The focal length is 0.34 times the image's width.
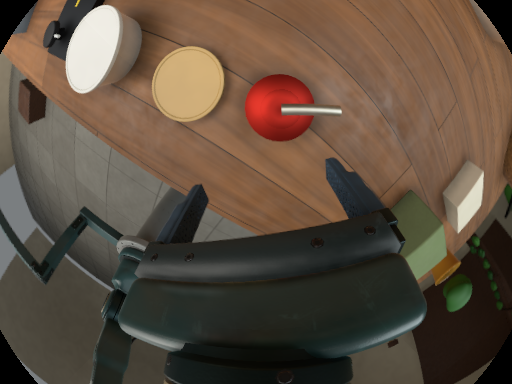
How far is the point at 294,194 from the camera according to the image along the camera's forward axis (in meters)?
0.343

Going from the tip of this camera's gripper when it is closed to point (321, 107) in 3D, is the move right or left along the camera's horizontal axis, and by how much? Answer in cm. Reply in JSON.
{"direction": "right", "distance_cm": 7.8}

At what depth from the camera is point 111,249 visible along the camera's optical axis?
2.005m

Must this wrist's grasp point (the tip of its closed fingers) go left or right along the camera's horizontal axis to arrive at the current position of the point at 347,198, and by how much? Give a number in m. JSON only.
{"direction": "right", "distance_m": 0.050}

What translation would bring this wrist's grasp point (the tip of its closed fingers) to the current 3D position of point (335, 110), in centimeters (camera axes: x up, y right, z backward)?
(9.6, 9.7, -4.3)

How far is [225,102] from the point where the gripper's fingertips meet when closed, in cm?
17.5

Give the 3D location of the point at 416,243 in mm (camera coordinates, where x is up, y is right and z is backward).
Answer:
(-109, 341, -249)

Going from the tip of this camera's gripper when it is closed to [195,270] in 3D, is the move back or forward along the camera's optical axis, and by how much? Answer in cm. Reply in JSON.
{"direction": "back", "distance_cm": 9.4}

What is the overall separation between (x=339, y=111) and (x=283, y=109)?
0.075 m

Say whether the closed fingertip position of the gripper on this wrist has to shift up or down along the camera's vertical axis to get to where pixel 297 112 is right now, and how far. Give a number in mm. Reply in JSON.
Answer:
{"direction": "up", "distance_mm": 92}

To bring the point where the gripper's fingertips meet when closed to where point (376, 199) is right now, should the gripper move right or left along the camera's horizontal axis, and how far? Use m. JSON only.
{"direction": "right", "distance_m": 0.061}

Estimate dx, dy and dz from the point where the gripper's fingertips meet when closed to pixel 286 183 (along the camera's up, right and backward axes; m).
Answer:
(0.006, 0.052, -0.178)

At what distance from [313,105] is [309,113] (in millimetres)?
12

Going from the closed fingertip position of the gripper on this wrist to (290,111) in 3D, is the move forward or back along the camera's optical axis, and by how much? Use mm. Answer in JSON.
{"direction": "forward", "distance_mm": 52}

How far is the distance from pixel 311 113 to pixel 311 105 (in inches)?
0.42

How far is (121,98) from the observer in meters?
0.235

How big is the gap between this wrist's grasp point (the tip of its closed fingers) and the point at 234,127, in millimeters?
162

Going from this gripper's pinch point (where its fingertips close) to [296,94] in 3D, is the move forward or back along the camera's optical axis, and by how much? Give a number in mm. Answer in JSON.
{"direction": "forward", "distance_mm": 51}

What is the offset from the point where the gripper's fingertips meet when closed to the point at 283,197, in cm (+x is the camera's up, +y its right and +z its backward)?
(-2.1, 4.9, -19.5)

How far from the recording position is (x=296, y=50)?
0.200m
